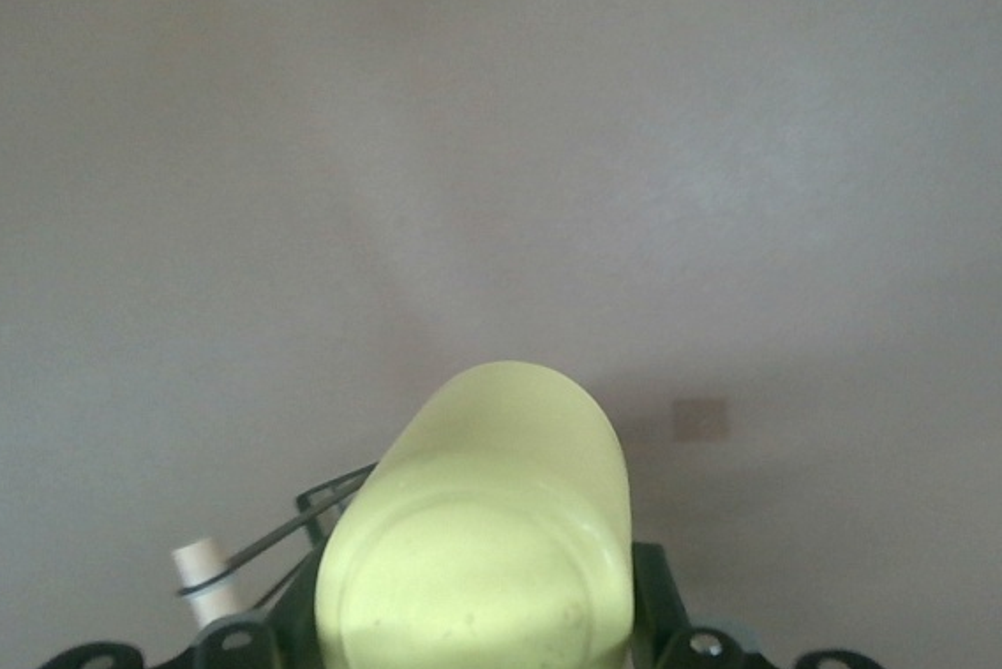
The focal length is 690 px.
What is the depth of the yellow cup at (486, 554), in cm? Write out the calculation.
Real span ≈ 5.5 cm
Opposite edges: (325, 554), (628, 554)
Span in pixels = 628 − 325 = 303 px
Depth = focal length × real span ÷ span in pixels = 690 × 5.5 ÷ 303 = 12.5 cm
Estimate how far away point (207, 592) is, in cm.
22.7
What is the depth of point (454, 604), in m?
0.120
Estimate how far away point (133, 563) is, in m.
0.445
